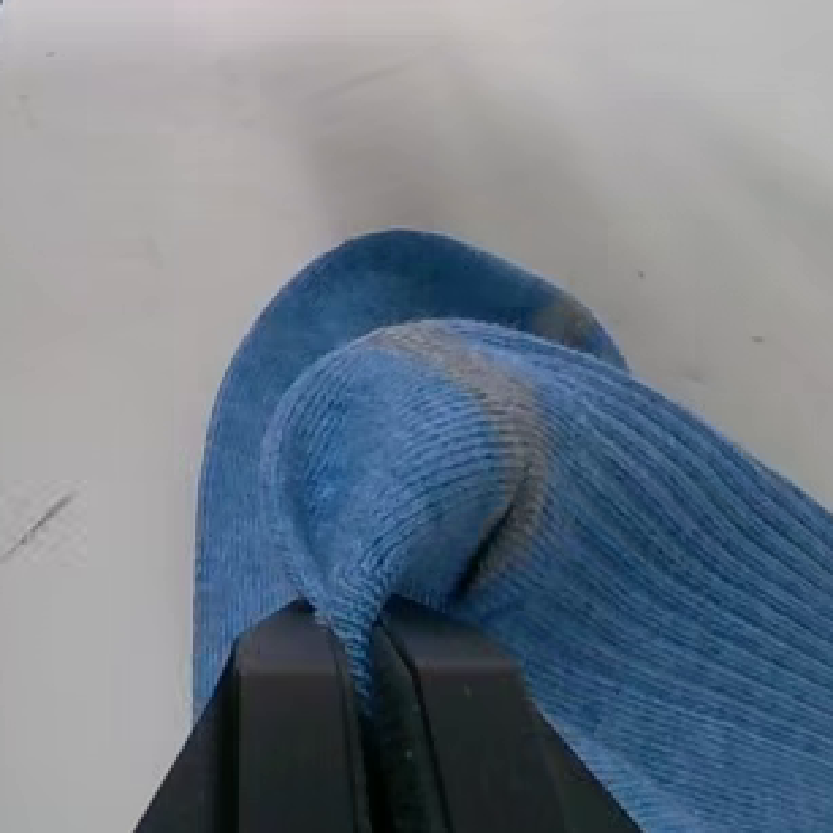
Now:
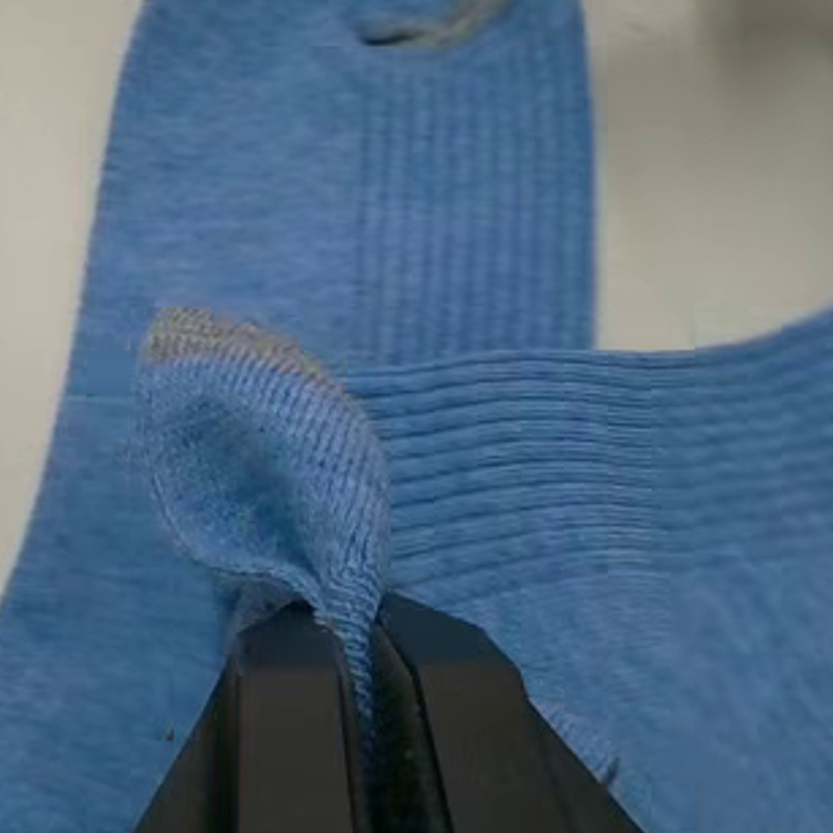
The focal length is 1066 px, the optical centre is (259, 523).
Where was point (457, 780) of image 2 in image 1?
on the gripper
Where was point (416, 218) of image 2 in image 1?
hidden
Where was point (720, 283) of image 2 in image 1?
out of view
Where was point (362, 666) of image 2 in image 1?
on the gripper
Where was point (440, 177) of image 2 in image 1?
hidden
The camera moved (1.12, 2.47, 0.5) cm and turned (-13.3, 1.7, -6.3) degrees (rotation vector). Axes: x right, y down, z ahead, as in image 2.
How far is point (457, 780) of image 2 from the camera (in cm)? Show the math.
Match in image 1: it moves with the camera, so can't triangulate
Estimated depth ≈ 6.8 cm
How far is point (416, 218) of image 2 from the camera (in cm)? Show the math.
Match in image 1: hidden, so can't triangulate
Estimated depth ≈ 16.3 cm
